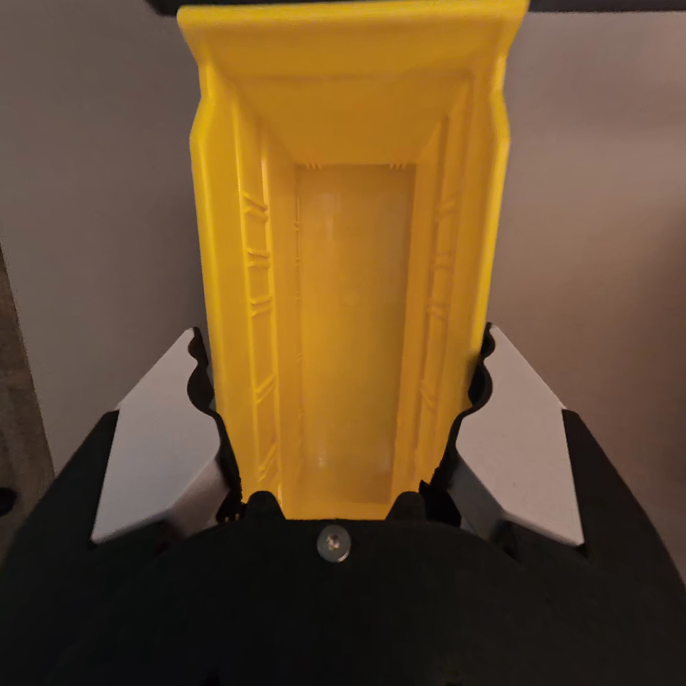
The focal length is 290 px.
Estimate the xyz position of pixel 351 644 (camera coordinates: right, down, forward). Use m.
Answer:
(0.001, 0.042, 0.040)

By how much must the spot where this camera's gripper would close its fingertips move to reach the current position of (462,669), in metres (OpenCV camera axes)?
(0.016, 0.057, -0.115)

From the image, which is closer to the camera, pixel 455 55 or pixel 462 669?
pixel 462 669

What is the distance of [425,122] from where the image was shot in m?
0.134

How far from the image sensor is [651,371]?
0.205m

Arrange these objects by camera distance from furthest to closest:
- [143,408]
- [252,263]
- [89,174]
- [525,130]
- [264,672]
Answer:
[89,174] > [525,130] > [252,263] > [143,408] > [264,672]

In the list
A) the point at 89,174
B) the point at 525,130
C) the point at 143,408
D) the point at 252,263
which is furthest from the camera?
the point at 89,174

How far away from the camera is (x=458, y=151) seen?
0.118 m

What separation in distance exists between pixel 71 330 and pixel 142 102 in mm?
177

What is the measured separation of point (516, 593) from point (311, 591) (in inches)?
1.24

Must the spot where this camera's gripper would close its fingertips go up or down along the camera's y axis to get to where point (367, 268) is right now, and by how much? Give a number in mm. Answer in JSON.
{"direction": "up", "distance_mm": 36}

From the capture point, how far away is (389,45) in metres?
0.095

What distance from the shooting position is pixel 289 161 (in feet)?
0.556

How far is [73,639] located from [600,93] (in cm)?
29.8

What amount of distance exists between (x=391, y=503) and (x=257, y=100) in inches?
10.43

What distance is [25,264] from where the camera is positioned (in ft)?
0.726

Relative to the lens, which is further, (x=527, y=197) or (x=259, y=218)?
(x=527, y=197)

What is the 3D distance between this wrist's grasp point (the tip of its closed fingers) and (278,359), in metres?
0.051

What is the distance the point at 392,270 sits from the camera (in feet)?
0.628

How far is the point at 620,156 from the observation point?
17.6cm

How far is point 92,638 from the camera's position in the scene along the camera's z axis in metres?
0.041

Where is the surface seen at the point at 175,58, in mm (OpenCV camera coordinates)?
(-105, -179, 181)

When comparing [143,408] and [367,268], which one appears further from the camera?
[367,268]

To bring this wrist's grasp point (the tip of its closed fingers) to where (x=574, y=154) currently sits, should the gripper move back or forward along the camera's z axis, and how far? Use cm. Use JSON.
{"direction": "forward", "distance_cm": 2.4}

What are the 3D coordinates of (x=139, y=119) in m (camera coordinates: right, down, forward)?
(-0.135, -0.148, 0.191)

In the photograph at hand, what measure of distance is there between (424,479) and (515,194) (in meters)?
0.186

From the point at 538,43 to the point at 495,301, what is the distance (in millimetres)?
148
